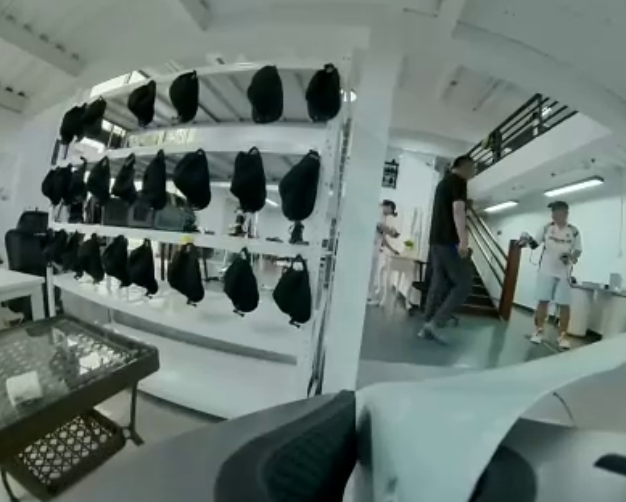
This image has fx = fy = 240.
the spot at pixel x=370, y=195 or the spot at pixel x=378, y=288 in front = spot at pixel x=370, y=195
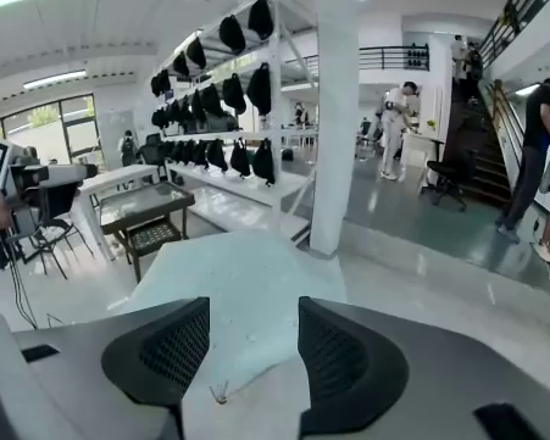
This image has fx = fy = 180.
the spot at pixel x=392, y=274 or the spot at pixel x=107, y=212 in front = spot at pixel x=107, y=212
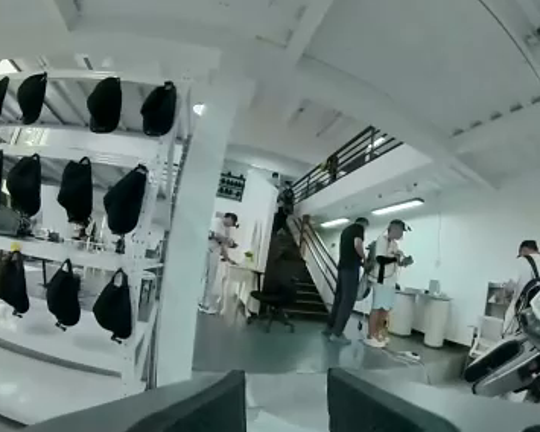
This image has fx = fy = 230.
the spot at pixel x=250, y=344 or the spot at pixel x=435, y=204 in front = spot at pixel x=250, y=344
